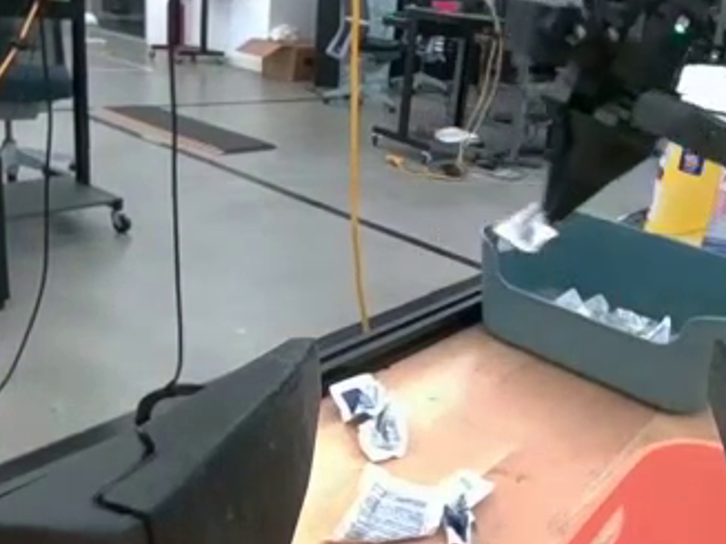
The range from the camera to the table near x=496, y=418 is 0.44 meters.
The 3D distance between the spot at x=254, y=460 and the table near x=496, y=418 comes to 0.38 meters.
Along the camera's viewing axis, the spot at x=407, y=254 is 2.96 meters out.
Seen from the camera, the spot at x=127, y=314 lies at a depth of 2.31 meters.
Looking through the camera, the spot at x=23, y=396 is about 1.89 meters away.
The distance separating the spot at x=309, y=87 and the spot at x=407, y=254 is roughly 3.00 meters.
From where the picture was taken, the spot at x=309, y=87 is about 5.57 meters away.
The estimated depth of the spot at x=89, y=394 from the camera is 1.91 meters.
